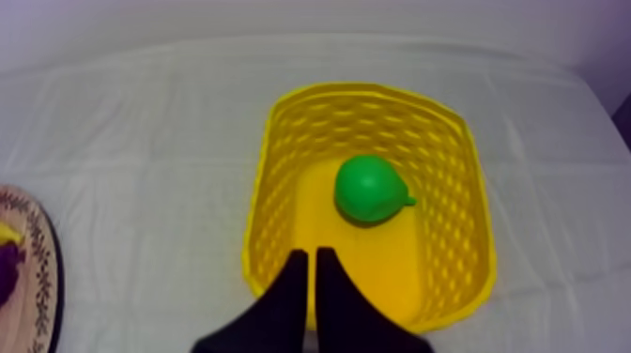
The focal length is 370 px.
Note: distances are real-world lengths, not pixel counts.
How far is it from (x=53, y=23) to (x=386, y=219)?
554 millimetres

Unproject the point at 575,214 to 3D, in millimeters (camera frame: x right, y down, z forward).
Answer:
(322, 48, 392)

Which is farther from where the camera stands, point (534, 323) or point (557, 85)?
point (557, 85)

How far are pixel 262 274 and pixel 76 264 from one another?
0.704 ft

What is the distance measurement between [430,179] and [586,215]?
24.6cm

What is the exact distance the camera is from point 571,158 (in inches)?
17.53

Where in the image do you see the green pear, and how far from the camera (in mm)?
(373,190), 329 mm

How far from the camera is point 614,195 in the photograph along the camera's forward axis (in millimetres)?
418

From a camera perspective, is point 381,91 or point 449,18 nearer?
point 381,91

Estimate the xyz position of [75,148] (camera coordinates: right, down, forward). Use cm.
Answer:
(-30.8, -3.6, 37.1)

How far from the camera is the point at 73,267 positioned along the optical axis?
294 mm

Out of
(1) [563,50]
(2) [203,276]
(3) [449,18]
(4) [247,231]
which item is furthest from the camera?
(1) [563,50]

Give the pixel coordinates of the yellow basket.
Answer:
(266,197)

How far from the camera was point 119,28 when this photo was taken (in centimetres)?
44.9

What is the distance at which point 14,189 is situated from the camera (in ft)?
1.046

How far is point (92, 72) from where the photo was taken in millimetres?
444

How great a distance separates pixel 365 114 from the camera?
0.348 meters

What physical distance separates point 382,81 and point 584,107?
38.0 cm

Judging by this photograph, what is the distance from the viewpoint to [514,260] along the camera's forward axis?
1.150ft
